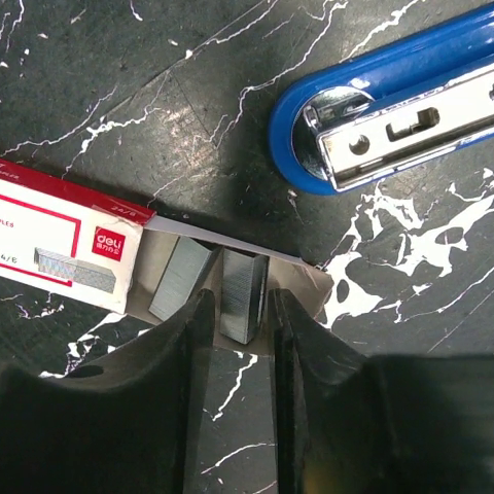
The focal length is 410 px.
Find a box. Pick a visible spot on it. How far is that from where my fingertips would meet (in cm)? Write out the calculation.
Where the fingertips would meet: at (241, 296), depth ≈ 14.9 cm
Box: at (13, 221), depth ≈ 13.1 cm
Forward = object depth − fingertip depth = 13.1 − 14.9 = -1.8 cm
Right of the fingertips ≈ -7.4 cm
Down from the fingertips ≈ -2.6 cm
Distance = √(forward² + right² + down²) = √((-1.8)² + (-7.4)² + (-2.6)²) = 8.0 cm
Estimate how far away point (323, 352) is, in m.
0.09
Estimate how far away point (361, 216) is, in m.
0.14
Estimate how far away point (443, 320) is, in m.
0.16
